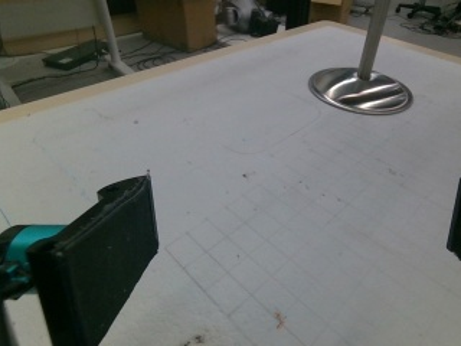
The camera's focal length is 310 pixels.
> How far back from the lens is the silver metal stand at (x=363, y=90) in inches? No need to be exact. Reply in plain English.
The z-distance from the camera to the silver metal stand at (x=363, y=90) is 17 in.
